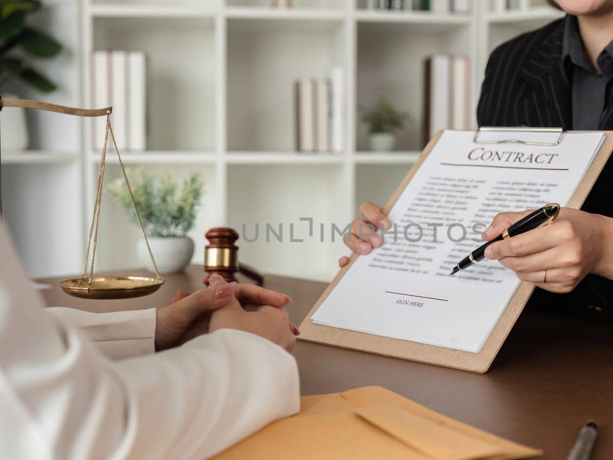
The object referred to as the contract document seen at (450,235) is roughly 29.7 cm long.
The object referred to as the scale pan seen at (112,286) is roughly 10.5 cm long.
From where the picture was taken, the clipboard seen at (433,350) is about 106.9 cm away.
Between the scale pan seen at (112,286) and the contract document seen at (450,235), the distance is 36.1 cm.
